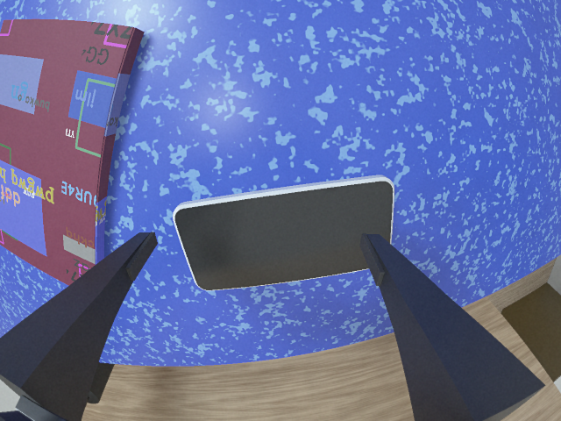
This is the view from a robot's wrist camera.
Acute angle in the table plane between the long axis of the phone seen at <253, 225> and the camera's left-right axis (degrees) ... 7 deg
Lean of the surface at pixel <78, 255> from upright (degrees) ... 90 deg
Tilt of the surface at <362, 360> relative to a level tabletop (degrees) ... 90 deg
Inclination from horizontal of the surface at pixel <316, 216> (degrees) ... 0 deg
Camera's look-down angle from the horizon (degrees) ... 66 deg
